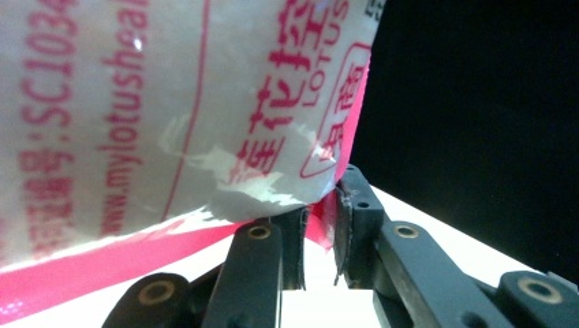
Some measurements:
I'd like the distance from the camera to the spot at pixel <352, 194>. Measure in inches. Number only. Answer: 3.4
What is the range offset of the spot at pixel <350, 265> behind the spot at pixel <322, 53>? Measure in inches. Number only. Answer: 0.9
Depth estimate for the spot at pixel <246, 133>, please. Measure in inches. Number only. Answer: 2.4
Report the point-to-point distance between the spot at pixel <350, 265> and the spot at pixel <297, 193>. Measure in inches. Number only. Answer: 1.0
